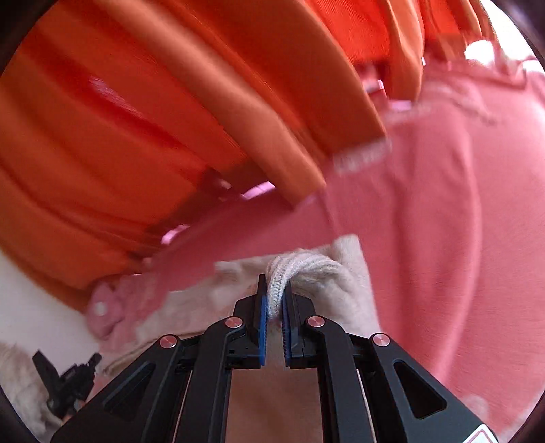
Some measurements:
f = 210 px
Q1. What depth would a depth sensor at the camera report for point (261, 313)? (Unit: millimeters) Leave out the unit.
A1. 89

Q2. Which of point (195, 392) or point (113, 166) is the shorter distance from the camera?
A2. point (195, 392)

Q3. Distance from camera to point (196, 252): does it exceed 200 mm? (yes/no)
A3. yes

